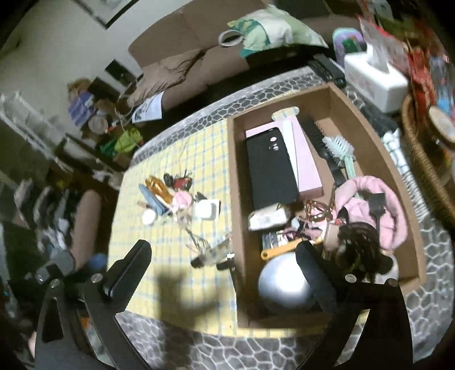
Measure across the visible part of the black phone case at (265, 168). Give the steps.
Actual size ≈ 7.4 cm
Edges: (249, 171), (291, 164)
Size in the image = sqrt((291 - 249)^2 + (171 - 164)^2) = 43 px
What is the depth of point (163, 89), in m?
0.961
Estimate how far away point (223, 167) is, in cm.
41.2
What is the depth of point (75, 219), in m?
0.798
